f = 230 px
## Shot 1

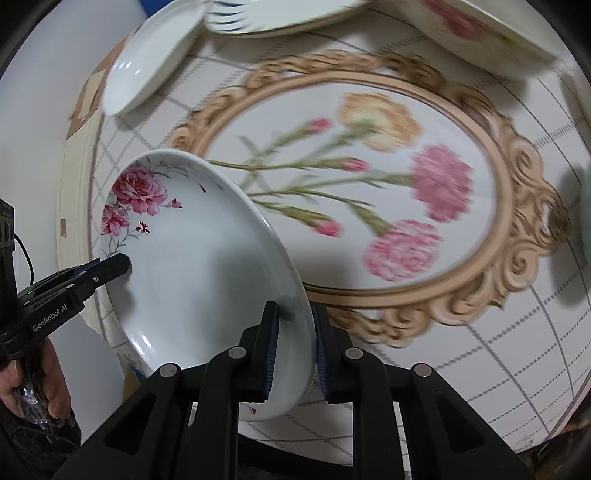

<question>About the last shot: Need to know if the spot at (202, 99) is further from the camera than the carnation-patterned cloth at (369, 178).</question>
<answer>Yes</answer>
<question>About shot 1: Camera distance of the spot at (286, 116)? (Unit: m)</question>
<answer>0.125</answer>
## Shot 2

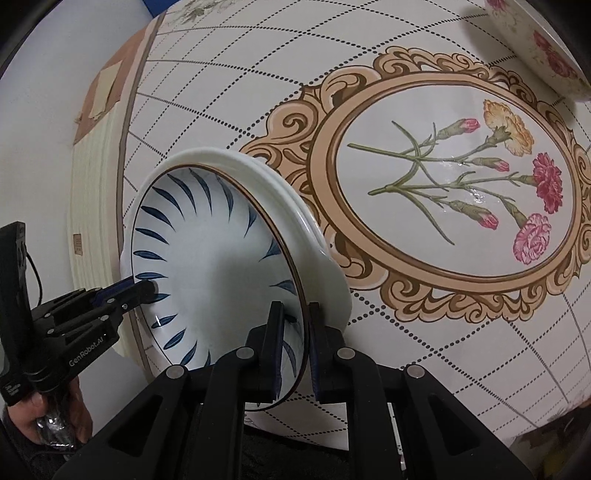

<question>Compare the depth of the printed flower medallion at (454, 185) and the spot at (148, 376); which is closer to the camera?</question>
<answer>printed flower medallion at (454, 185)</answer>
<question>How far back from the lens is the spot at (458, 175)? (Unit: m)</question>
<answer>0.118</answer>
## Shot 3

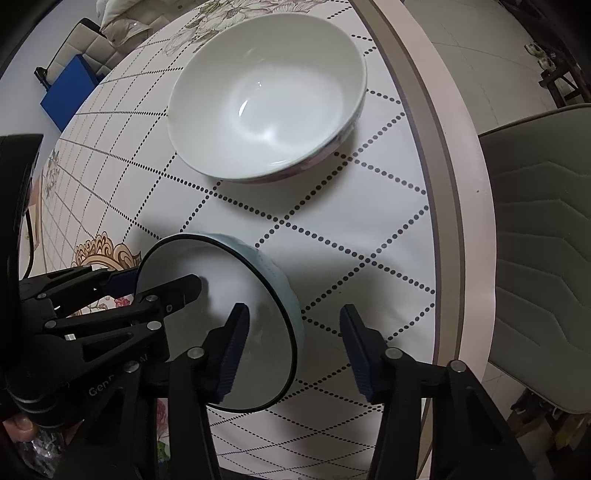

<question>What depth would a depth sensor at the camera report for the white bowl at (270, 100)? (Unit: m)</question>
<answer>0.146</answer>
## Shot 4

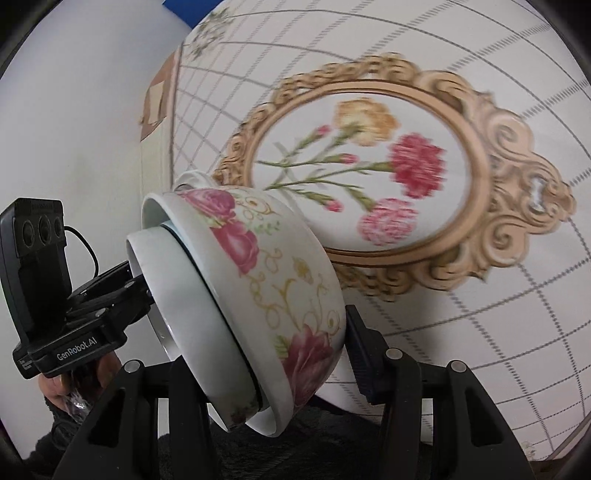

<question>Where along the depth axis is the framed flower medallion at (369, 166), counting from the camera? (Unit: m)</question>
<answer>0.167</answer>
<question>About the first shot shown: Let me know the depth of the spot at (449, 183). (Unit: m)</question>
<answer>0.099</answer>
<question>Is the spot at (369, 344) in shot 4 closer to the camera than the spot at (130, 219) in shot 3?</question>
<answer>Yes</answer>
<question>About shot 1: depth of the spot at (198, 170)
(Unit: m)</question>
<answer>0.099</answer>
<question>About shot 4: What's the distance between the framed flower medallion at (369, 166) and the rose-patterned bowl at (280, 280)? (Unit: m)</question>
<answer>0.137</answer>
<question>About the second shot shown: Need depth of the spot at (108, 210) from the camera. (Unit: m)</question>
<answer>0.265</answer>
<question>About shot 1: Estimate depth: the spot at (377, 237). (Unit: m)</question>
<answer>0.117</answer>
